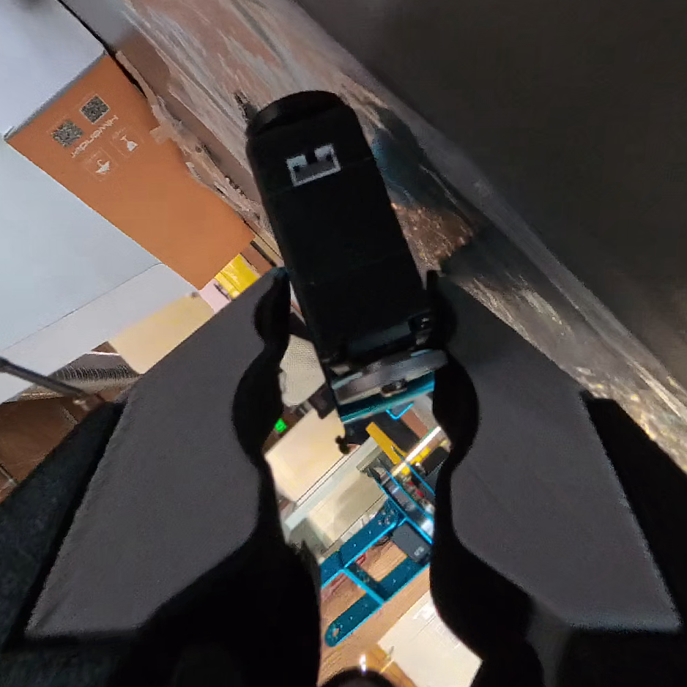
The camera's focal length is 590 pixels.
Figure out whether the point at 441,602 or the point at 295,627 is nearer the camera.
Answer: point at 441,602
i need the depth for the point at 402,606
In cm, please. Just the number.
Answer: 373.6
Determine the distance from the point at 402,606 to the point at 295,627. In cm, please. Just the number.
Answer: 399.3
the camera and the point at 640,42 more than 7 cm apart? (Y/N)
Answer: N
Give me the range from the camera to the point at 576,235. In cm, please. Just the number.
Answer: 8.4
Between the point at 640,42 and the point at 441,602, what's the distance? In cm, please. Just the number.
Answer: 6.8
